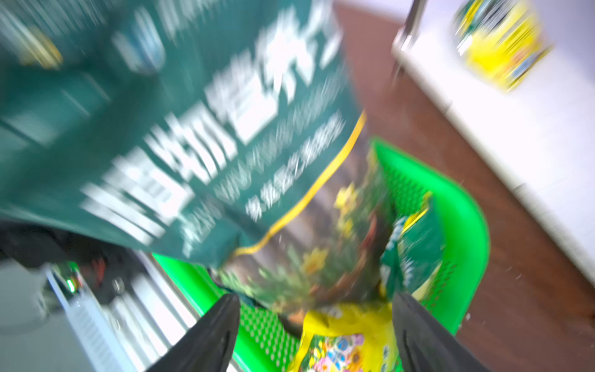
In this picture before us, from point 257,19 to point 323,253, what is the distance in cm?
15.3

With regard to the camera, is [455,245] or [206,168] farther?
[455,245]

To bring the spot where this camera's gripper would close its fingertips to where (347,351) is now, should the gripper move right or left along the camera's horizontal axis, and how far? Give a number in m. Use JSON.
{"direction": "right", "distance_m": 0.037}

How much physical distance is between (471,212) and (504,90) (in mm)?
249

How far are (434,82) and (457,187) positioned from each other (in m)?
0.22

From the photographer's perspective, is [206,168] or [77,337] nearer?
[206,168]

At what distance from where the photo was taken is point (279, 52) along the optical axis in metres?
0.12

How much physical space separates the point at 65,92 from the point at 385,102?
0.45 metres

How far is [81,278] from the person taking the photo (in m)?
0.34

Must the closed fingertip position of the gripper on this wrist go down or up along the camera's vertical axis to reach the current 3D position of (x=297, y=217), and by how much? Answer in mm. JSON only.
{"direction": "up", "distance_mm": 30}

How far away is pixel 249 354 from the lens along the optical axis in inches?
7.64

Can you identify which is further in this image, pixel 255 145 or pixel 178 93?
pixel 255 145

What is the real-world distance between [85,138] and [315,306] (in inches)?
7.42

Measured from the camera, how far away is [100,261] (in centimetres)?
34.8

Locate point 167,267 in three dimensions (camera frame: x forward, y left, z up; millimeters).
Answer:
(254, 165, -91)

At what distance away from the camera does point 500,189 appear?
0.32 metres

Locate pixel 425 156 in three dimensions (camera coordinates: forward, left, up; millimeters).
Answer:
(364, -214, 49)

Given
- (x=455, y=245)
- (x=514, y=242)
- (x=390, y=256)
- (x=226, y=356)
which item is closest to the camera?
(x=226, y=356)

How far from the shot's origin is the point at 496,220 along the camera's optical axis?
1.015 ft

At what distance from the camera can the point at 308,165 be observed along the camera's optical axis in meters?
0.15

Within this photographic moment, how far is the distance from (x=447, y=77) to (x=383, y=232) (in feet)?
1.00

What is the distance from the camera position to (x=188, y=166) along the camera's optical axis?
0.374 feet

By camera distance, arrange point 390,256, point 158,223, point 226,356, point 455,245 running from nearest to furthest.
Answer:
point 226,356 → point 158,223 → point 390,256 → point 455,245

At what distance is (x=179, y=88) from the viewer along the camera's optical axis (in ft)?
0.34

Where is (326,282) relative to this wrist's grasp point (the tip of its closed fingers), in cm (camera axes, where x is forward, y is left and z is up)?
(8.8, -2.0, -2.8)

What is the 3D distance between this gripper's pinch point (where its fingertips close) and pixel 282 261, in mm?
62

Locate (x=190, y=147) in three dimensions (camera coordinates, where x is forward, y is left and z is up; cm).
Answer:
(11.2, 6.1, 2.0)
